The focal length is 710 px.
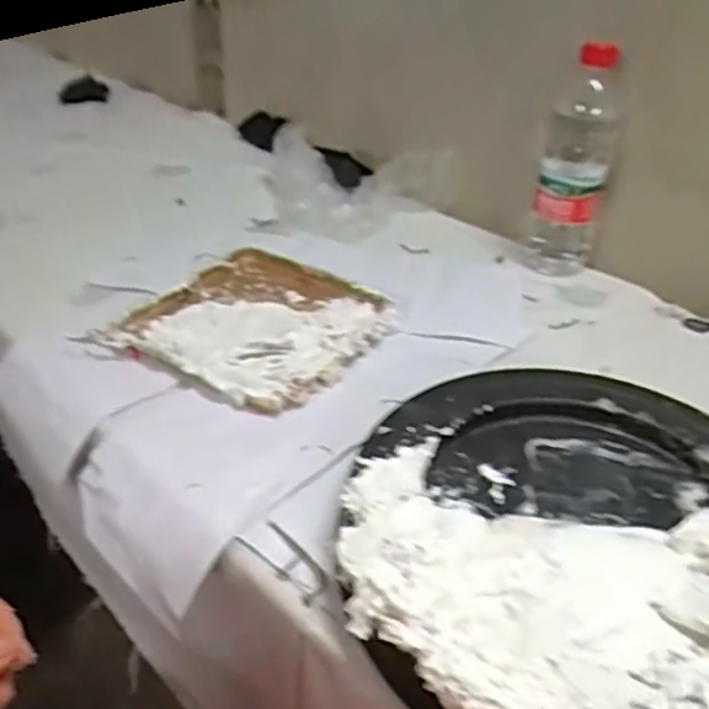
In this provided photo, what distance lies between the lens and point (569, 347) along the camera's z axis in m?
0.627

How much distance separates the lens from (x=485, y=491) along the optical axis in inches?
17.45

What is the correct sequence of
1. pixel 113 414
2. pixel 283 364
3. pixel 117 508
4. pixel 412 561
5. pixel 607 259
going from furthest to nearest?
pixel 607 259 > pixel 283 364 > pixel 113 414 > pixel 117 508 > pixel 412 561

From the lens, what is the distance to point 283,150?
0.925 meters

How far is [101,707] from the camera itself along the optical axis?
1.060m

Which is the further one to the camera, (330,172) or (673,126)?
(330,172)

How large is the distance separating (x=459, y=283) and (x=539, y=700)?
1.614ft

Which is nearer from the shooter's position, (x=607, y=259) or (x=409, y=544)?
(x=409, y=544)

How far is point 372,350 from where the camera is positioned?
59.9 centimetres

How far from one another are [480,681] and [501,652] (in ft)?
0.060

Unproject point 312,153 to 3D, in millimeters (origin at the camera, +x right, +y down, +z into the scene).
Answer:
(-54, -254, 894)

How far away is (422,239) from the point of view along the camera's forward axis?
2.570ft

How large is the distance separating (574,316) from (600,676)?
399 millimetres

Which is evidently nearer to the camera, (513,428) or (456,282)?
(513,428)

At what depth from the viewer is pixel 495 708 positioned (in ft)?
1.018

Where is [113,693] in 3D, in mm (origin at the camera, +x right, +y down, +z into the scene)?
(-357, 502, 1049)

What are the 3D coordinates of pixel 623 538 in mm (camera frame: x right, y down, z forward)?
(152, 104, 400)

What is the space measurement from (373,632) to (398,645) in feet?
0.052

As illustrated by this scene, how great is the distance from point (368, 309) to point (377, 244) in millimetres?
155

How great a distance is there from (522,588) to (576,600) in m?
0.028

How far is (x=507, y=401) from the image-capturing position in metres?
0.503

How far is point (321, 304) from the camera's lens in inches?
26.13

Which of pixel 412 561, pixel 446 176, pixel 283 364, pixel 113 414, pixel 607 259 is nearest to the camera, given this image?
pixel 412 561
